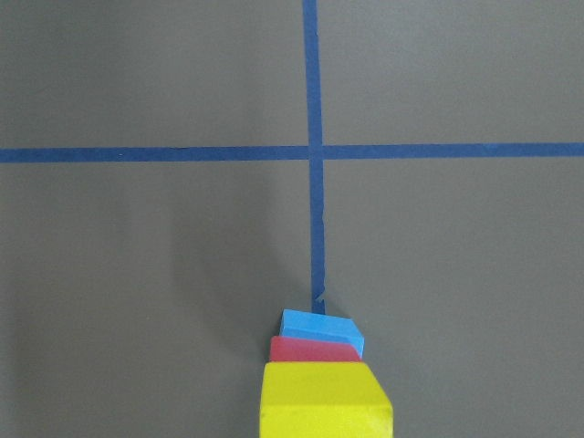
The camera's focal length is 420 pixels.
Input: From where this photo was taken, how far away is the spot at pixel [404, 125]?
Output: Approx. 11.9 inches.
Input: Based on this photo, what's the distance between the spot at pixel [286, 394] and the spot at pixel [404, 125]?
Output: Approx. 8.1 inches.
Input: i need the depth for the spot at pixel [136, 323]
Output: Approx. 11.8 inches.
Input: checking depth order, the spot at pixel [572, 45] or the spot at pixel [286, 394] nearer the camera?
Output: The spot at pixel [286, 394].
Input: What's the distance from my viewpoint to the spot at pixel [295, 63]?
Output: Approx. 11.8 inches.
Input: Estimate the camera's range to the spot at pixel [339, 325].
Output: Approx. 11.1 inches.
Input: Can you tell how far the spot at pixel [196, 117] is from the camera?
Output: Approx. 11.7 inches.
